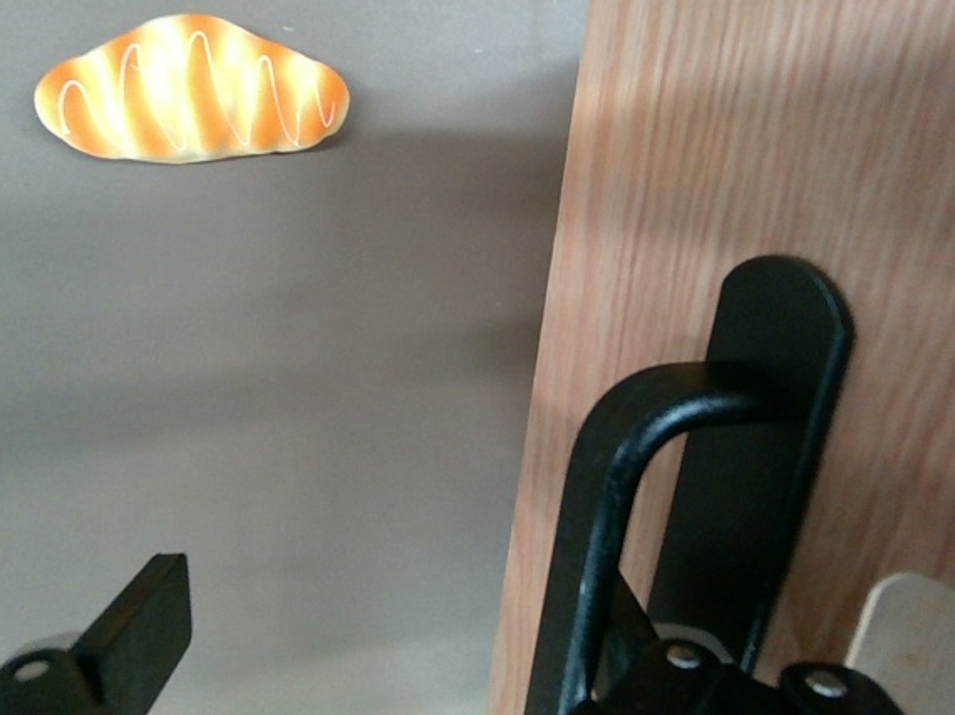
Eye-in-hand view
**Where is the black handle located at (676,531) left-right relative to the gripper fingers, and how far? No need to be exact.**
Maybe 7 centimeters to the right.

